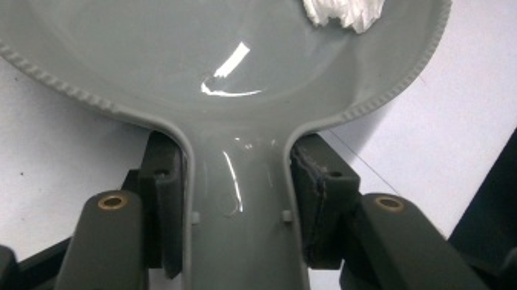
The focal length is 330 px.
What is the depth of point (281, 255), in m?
0.08
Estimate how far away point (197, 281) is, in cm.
8.3
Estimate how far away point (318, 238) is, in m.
0.08
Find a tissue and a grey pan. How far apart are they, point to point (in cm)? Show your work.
Tissue: at (359, 19), depth ~ 12.8 cm
Grey pan: at (218, 72), depth ~ 11.8 cm
Offset across the image ~ 6.0 cm
Depth offset = 12.8 - 11.8 = 1.0 cm
Distance = sqrt(offset across the image**2 + depth offset**2) = sqrt(6.0**2 + 1.0**2) = 6.1 cm
